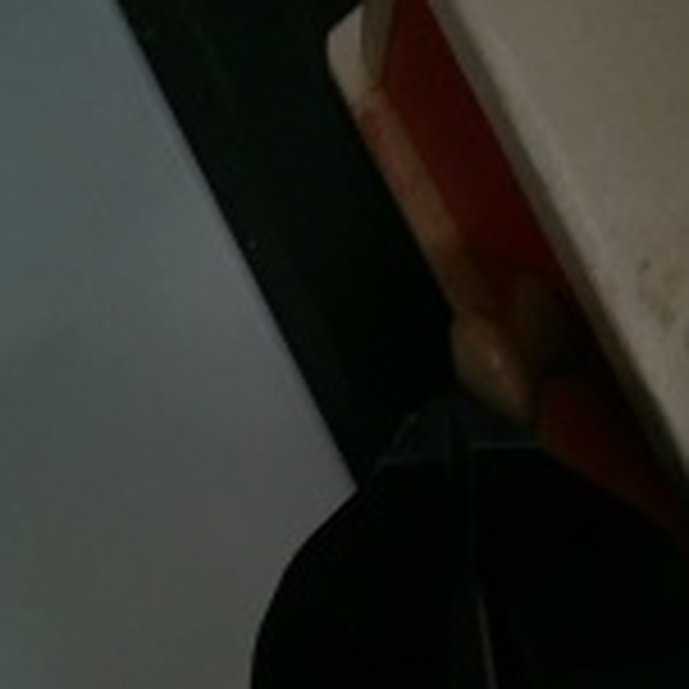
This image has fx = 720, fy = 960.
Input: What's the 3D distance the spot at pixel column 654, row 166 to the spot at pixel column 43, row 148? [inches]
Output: 6.6
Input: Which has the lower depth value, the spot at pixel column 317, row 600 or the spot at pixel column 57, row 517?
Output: spot at pixel column 317, row 600
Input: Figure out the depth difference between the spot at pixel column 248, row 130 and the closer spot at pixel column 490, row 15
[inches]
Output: 4.2
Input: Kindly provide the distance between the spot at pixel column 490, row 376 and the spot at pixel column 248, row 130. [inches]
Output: 3.8
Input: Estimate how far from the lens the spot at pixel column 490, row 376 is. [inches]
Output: 5.8
